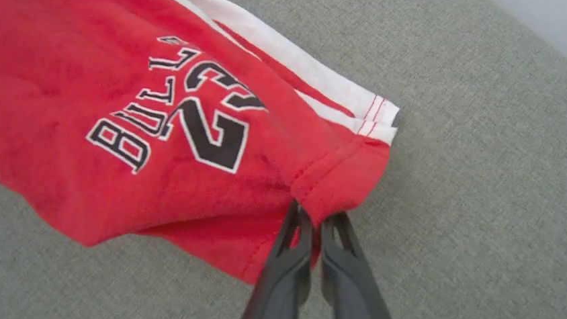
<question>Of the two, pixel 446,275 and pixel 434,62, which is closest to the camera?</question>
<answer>Pixel 446,275.</answer>
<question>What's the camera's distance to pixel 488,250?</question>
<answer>Around 18.9 centimetres.</answer>
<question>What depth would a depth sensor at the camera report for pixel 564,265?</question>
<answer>Around 18.9 centimetres.</answer>
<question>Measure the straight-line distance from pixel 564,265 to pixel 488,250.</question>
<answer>Around 5.4 centimetres.</answer>
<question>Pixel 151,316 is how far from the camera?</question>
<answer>Around 17.9 centimetres.</answer>
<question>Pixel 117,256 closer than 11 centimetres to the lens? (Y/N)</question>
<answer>N.</answer>
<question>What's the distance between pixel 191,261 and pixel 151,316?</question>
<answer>Around 3.4 centimetres.</answer>
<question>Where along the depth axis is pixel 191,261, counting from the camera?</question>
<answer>Around 18.5 centimetres.</answer>
